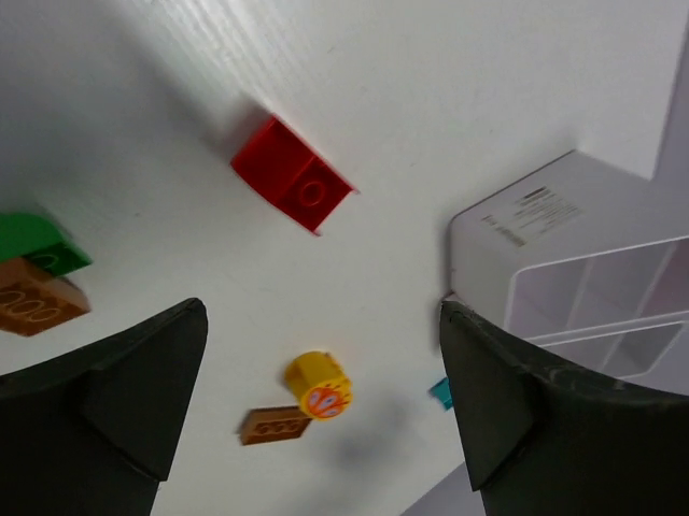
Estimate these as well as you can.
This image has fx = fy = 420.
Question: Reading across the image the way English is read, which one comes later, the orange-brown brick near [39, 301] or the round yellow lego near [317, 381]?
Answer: The round yellow lego.

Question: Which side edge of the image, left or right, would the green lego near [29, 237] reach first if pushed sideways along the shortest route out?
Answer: Left.

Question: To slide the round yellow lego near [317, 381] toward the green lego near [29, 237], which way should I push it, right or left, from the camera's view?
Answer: Left.

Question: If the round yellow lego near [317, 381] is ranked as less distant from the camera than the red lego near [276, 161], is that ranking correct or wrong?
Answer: Wrong.

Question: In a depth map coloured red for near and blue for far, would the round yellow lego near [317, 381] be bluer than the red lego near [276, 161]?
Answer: Yes.

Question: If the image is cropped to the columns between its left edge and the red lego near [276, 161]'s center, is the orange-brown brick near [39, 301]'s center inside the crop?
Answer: Yes.

